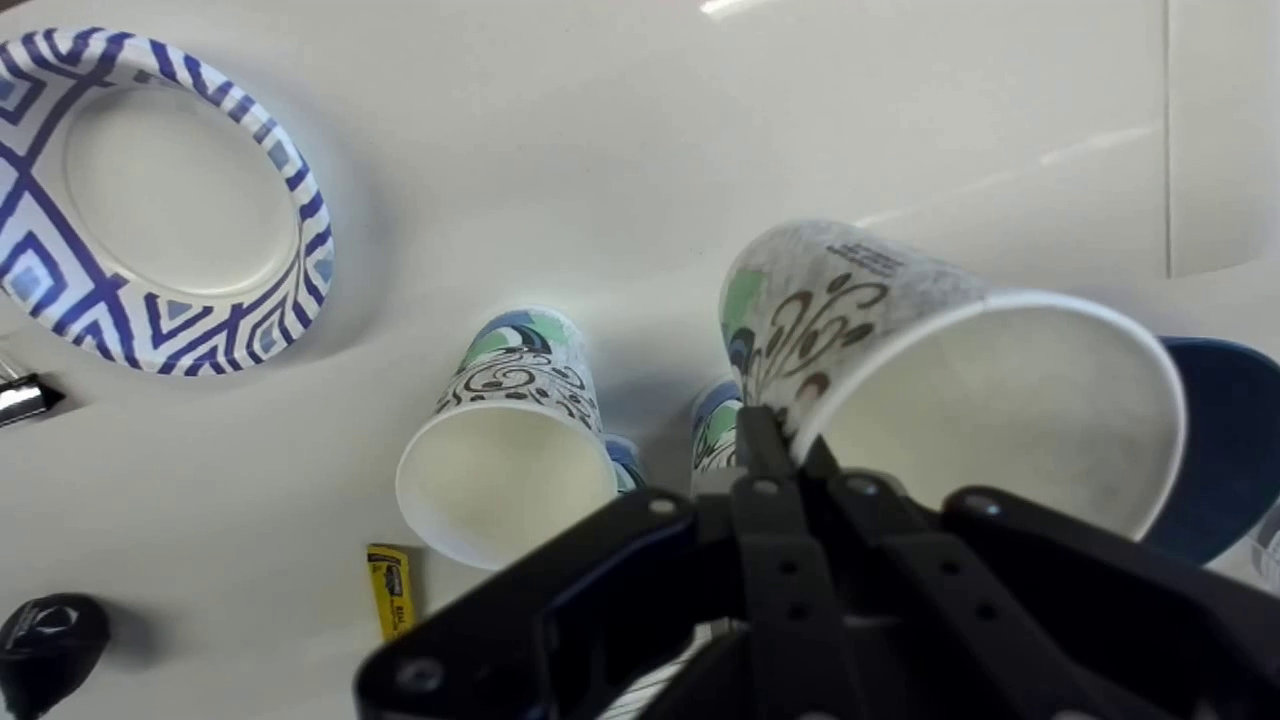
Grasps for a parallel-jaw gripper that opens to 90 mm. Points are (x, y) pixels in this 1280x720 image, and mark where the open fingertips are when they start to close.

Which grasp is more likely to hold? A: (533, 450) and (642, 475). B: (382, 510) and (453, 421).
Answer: A

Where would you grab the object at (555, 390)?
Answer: [[438, 354], [633, 431]]

